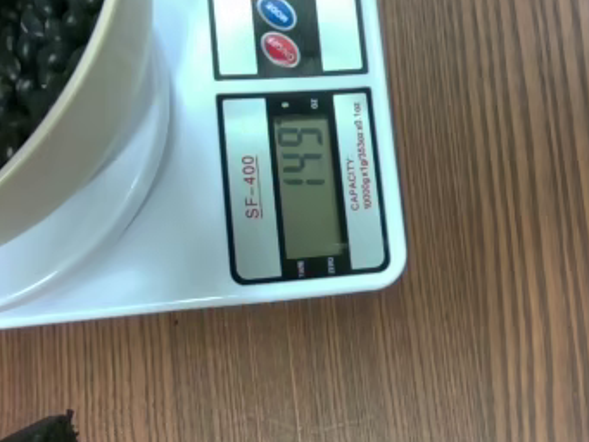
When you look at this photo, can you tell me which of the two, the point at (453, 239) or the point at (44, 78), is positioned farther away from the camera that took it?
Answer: point at (453, 239)
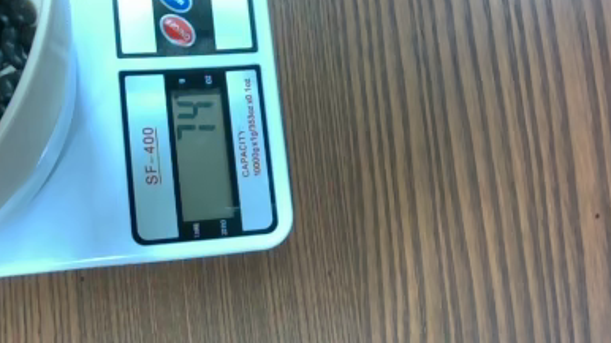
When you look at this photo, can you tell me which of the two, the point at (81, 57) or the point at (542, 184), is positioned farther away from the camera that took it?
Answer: point at (542, 184)
